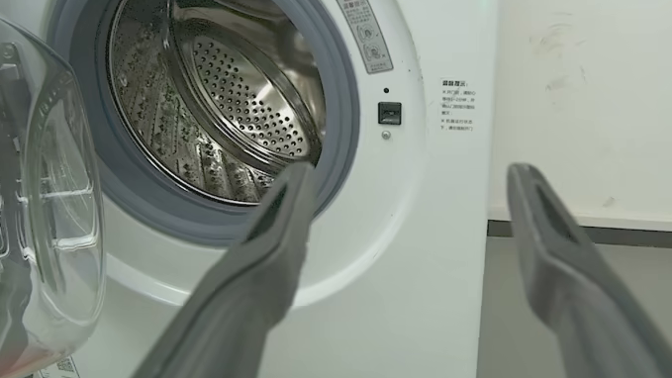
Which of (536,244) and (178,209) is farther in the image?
(178,209)

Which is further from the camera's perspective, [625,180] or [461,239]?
[625,180]

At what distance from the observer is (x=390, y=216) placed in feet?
1.66

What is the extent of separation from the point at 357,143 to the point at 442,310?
200 millimetres

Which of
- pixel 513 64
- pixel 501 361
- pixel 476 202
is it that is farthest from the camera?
pixel 513 64

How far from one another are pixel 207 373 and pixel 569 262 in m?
0.06

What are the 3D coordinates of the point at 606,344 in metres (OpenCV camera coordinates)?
(0.039, 0.023, 0.068)

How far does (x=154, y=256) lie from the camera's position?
620 mm

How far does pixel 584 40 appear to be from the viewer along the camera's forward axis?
0.90m

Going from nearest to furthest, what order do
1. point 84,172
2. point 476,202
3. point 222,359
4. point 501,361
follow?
point 222,359
point 84,172
point 476,202
point 501,361

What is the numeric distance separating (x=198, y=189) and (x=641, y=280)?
862mm

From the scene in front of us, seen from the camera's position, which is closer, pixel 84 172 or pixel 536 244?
pixel 536 244

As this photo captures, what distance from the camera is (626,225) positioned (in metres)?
1.02

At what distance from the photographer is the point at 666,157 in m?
0.94

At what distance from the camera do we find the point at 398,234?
0.49m

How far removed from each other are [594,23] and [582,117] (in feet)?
0.63

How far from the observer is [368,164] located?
1.612 feet

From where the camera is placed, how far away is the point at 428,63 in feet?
1.35

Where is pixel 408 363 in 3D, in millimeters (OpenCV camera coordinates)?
(82, 199, 570)

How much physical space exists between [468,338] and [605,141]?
659 mm

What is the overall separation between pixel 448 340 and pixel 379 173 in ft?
0.67

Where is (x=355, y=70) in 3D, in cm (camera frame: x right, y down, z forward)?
(1.7, -11.0, 45.2)

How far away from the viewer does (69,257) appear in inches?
14.03
